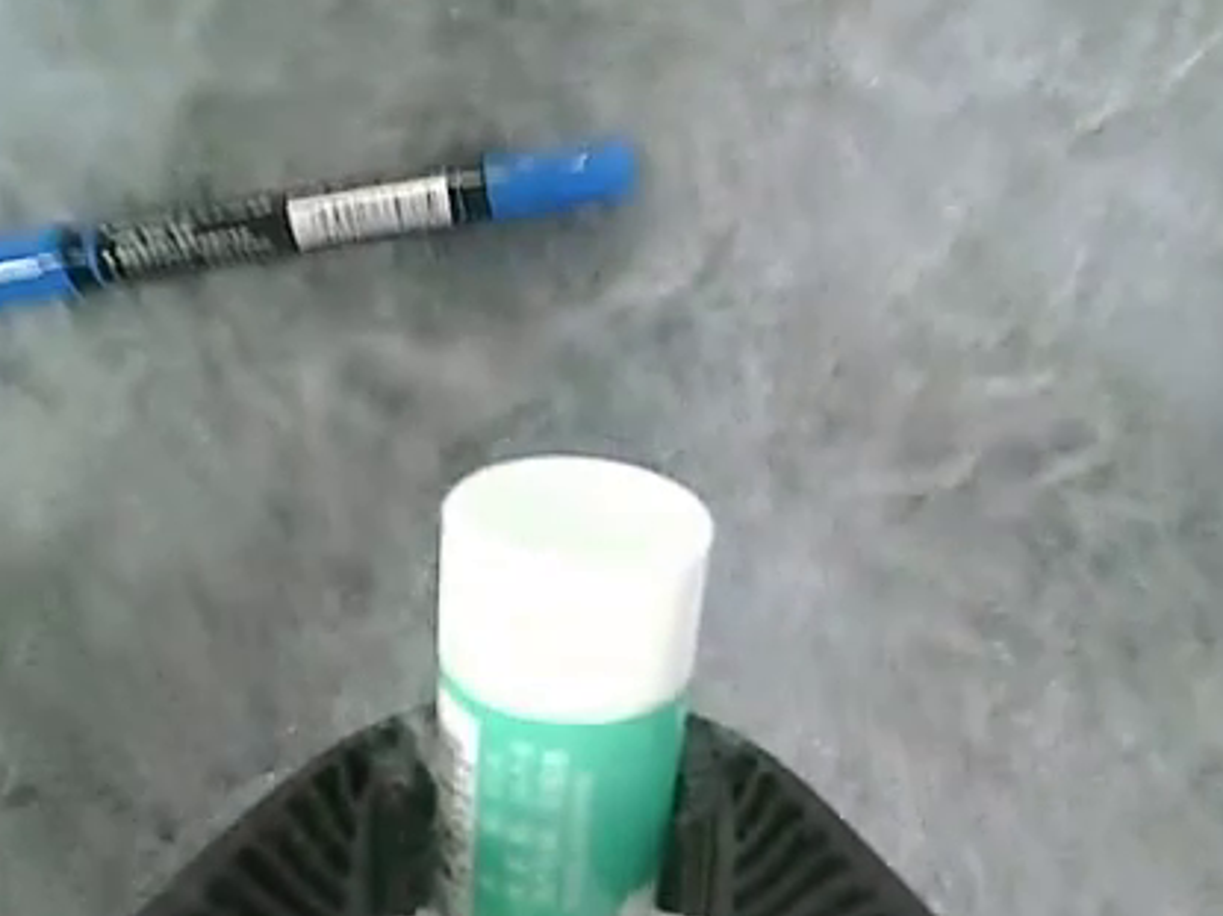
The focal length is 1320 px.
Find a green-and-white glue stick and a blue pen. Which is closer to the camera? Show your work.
Green-and-white glue stick: at (543, 861), depth ≈ 11.8 cm
Blue pen: at (237, 222), depth ≈ 24.4 cm
Comparison: 11.8 < 24.4
Answer: green-and-white glue stick
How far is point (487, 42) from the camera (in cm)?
23.9
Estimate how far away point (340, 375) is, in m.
0.250
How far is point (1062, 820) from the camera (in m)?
0.264
